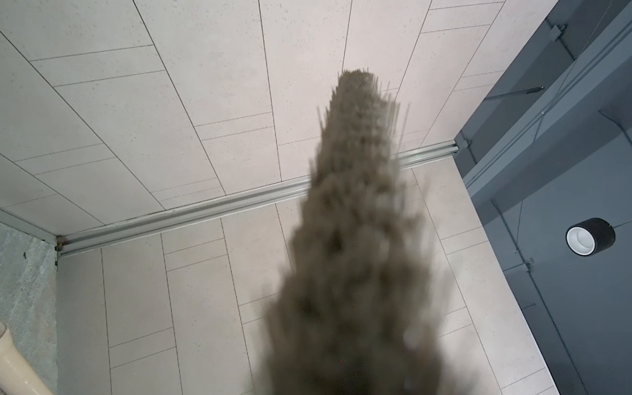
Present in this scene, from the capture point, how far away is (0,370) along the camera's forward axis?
1.468 feet

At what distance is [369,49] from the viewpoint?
1.624 ft

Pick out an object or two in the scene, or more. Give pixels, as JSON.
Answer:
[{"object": "brush", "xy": [357, 301]}]

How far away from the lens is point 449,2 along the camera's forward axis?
1.503ft

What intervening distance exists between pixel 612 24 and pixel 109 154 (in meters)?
2.153

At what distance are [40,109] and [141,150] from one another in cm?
13.6

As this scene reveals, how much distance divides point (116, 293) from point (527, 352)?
0.906 meters

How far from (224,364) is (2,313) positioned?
0.352 meters

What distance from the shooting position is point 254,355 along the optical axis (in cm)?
66.2

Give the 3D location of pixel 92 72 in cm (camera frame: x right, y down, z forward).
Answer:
(-27.0, -14.2, 42.1)

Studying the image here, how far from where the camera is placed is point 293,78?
1.667ft

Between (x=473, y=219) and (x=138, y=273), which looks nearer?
(x=138, y=273)

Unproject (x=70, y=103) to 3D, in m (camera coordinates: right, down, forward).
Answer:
(-0.317, -0.114, 0.451)

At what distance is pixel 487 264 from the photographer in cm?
74.0

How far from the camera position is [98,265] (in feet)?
2.363

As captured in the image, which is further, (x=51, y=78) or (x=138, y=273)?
(x=138, y=273)

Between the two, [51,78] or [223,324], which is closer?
[51,78]

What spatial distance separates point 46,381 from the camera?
54.8 centimetres
